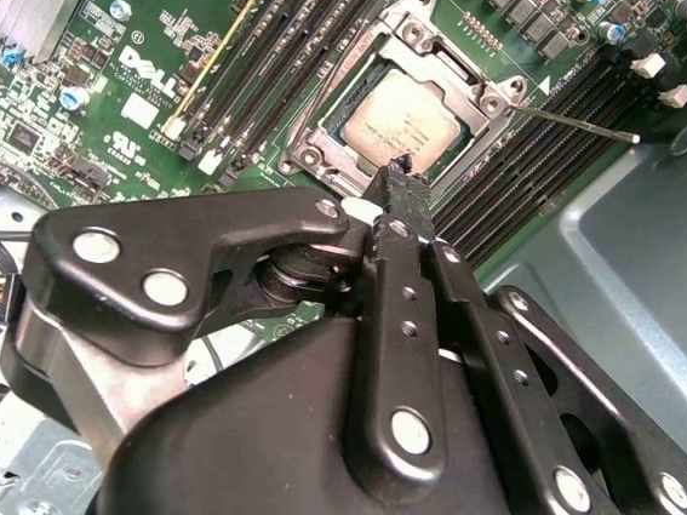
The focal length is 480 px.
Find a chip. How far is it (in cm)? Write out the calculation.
Location: (402, 118)
Edges: (372, 163), (433, 91)
Apparent size = sqrt((433 - 372)**2 + (163 - 91)**2) = 94 px
Physical size ~ 4.1 cm
Distance from the camera = focal length * physical size / apparent size = 480 * 4.1 / 94 = 20.9 cm
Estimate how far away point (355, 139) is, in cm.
21.3
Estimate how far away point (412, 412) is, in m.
0.066
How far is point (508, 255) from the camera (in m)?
0.249
